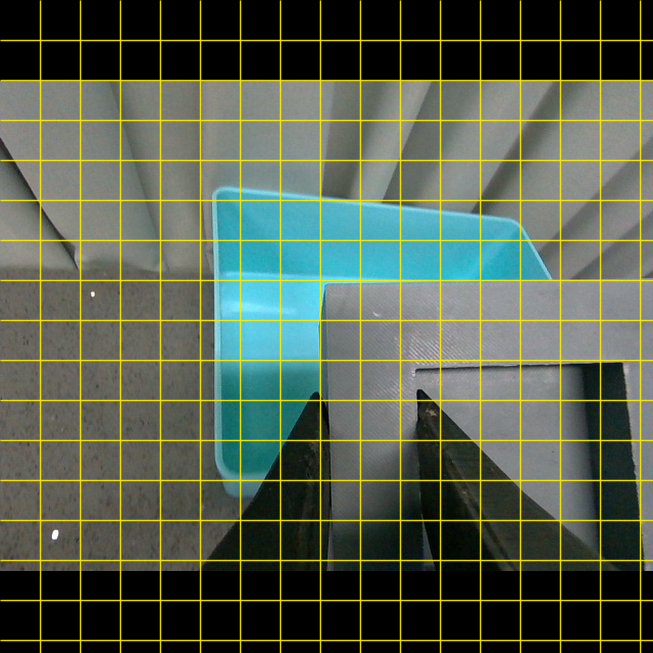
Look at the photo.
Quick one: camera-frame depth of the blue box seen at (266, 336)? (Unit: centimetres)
39.1 centimetres
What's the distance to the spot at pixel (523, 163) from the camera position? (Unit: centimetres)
42.5 centimetres
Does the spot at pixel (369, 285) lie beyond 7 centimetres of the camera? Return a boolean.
true
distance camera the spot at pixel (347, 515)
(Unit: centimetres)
8.5 centimetres
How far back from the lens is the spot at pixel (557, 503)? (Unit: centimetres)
10.2 centimetres
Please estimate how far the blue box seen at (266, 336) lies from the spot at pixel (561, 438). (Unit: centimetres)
31.1 centimetres
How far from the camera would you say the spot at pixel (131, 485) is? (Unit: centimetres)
29.5 centimetres
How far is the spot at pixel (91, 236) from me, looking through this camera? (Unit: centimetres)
33.3 centimetres
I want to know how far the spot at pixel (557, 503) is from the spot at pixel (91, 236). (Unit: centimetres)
36.3 centimetres
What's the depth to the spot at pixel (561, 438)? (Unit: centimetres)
10.4 centimetres
